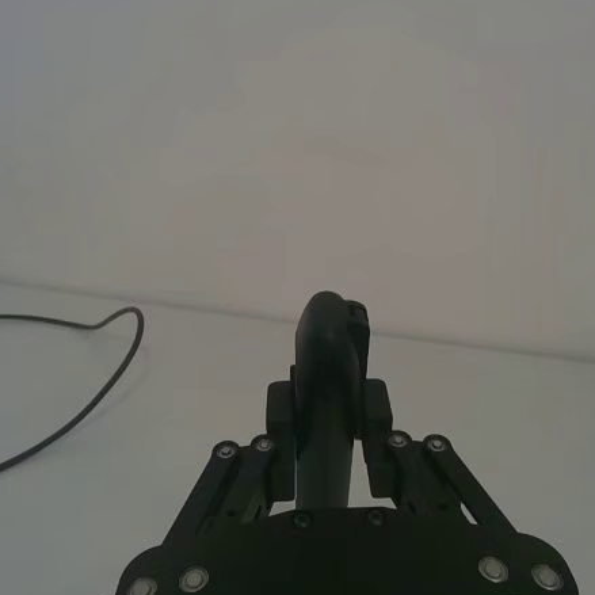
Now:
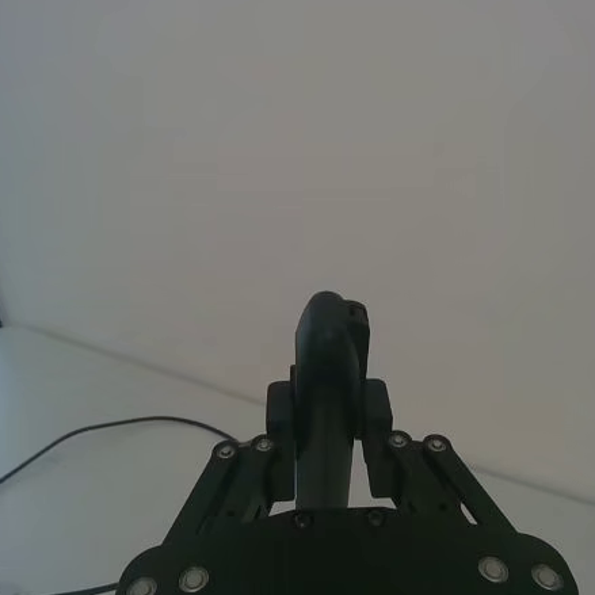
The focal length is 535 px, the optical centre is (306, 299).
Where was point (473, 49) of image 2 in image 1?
out of view
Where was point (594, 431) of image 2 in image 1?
[464, 268]
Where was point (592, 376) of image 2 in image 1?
[463, 208]
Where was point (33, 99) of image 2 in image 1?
out of view
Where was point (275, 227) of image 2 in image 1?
[115, 70]
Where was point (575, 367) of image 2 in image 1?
[446, 202]
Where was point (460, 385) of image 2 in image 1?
[333, 239]
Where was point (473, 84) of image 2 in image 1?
out of view
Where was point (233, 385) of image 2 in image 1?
[76, 280]
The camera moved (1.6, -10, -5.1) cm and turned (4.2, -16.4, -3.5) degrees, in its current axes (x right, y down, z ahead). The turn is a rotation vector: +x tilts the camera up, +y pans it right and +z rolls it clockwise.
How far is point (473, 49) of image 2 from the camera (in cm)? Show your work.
Match in image 1: out of view, so can't triangulate
Depth ~ 41.6 cm
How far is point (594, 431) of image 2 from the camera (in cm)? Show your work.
Match in image 1: (464, 268)
Lens distortion: small
Corrected for the turn = (464, 268) rotated by (-4.2, 16.4, 3.5) degrees = (652, 322)
Shift in y = 322 - 431 = -109 px
Pixels from centre = 322 - 299 = 23 px
Depth = (focal length * move down - pixels from centre * move ahead) / shift = (535 * (-10) - 23 * (-5.1)) / (-109) = (-5350 - (-117.3)) / (-109) = -5232.7 / (-109) = 48.0 cm
